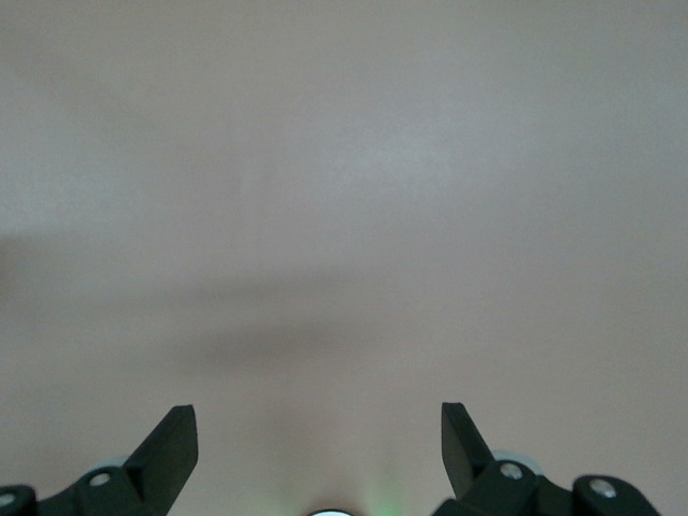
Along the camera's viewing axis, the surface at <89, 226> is 67.1 cm out.
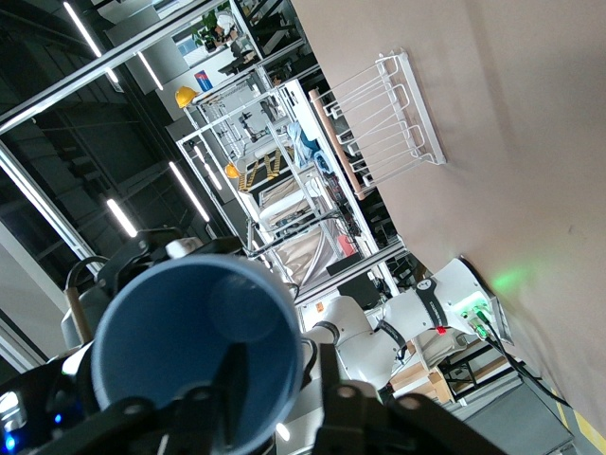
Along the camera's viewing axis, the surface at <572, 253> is 48.4 cm out.
